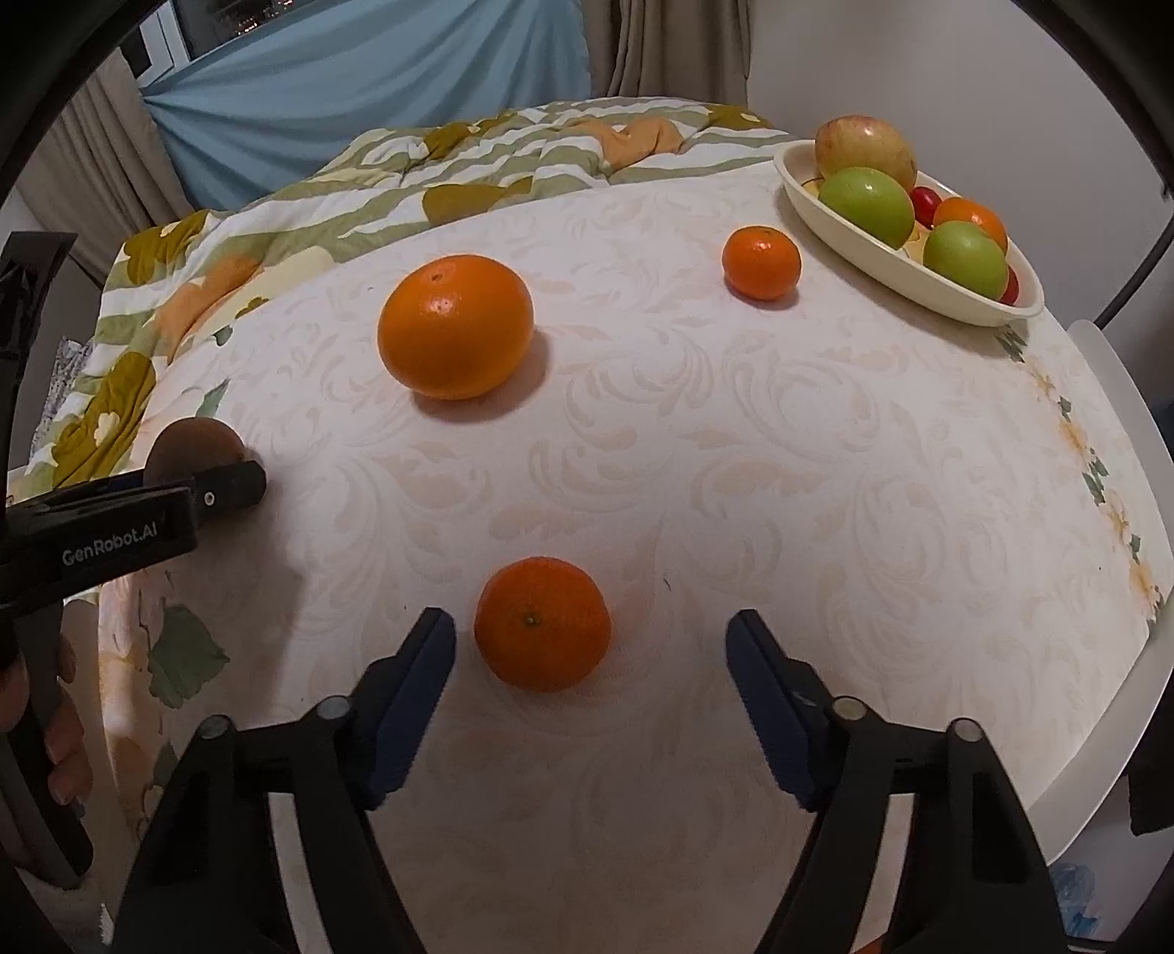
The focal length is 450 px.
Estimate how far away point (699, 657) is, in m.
0.12
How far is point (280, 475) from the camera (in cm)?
16.4
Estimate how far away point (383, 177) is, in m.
0.68
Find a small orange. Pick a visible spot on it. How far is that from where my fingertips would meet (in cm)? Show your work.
Where the fingertips would meet: pixel (592, 626), depth ≈ 12.9 cm
Small orange: pixel (540, 624), depth ≈ 10.3 cm
Forward = object depth − fingertip depth = 10.3 − 12.9 = -2.6 cm
Right of the fingertips ≈ -1.2 cm
Down from the fingertips ≈ -0.8 cm
Distance = √(forward² + right² + down²) = √((-2.6)² + (-1.2)² + (-0.8)²) = 3.0 cm
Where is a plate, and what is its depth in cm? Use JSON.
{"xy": [890, 266], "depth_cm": 16.1}
